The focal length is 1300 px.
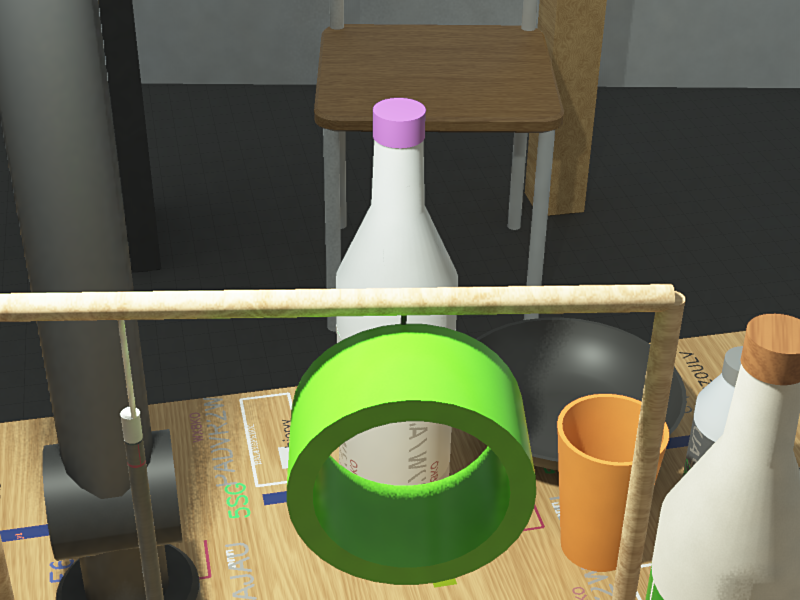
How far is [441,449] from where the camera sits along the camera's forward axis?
859 millimetres

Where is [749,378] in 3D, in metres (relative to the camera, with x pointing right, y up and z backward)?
(0.154, -0.035, -0.573)

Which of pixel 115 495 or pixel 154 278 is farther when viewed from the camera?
pixel 154 278

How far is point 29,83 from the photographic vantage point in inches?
22.71

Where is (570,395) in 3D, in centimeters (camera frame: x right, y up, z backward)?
(13.2, -7.4, -100.6)

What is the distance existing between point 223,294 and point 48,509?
0.910ft

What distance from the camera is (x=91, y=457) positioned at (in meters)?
0.705

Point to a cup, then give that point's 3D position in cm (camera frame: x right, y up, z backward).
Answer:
[594,479], at (12.0, -11.1, -80.5)

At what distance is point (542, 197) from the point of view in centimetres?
234.9

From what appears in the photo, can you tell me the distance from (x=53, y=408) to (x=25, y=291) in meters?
1.992

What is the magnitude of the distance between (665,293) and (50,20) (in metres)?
0.286

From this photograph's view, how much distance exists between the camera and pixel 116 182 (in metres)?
0.632

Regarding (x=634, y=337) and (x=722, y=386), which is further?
(x=634, y=337)

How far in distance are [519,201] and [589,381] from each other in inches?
71.02

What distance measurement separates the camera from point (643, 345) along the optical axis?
3.288 feet

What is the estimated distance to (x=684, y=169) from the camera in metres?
3.068

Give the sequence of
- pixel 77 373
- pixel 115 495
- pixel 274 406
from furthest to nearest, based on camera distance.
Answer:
pixel 274 406, pixel 115 495, pixel 77 373

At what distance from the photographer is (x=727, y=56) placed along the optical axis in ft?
11.134
